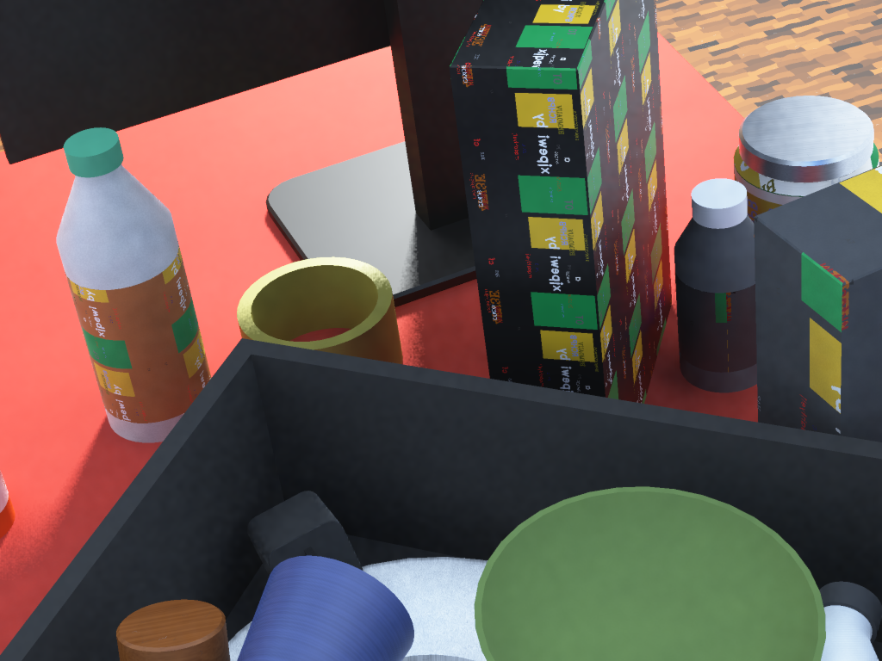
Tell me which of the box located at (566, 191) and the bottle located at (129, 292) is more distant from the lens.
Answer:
The bottle is further.
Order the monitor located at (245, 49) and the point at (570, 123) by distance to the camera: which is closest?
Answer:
The point at (570, 123) is nearer.
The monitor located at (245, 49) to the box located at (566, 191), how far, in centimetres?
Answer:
Approximately 31.8 centimetres.
